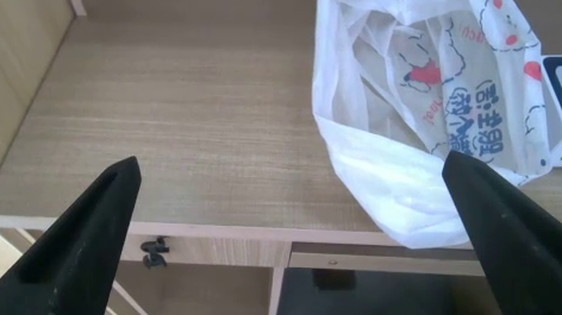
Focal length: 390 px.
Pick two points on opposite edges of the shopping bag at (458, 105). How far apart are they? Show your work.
True size ~ 22.6 cm
Opposite edges: (312, 105), (545, 105)
Apparent size = 545 - 312 = 233 px
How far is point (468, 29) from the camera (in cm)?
46.9
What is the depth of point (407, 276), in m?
1.112
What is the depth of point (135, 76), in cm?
50.5
